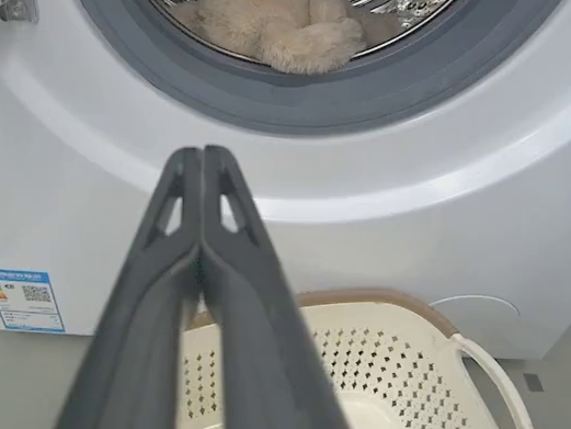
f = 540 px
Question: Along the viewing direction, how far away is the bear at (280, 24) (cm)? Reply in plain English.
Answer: Roughly 45 centimeters.

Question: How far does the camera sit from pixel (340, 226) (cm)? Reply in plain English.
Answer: Depth: 47 centimeters.

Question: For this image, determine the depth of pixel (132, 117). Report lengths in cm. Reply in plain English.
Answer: The camera is 41 centimeters from pixel (132, 117).

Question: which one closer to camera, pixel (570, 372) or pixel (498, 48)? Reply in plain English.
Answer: It's pixel (498, 48).

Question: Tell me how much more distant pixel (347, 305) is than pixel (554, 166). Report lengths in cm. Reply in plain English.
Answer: By about 10 centimeters.

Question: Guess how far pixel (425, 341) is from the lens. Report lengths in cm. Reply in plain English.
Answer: I'd say 53 centimeters.

